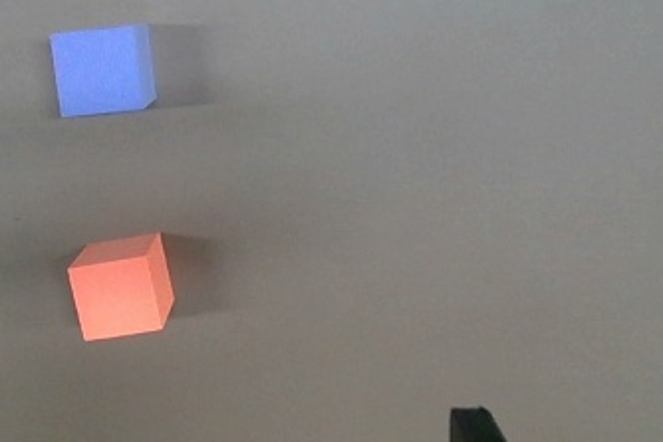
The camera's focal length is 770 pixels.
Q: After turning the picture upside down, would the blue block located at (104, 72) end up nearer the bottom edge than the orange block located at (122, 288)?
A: yes
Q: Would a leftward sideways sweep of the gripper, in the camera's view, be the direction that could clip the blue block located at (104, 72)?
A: yes
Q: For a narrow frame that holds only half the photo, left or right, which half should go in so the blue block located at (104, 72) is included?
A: left
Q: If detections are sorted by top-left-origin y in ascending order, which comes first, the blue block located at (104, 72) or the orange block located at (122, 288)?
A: the blue block
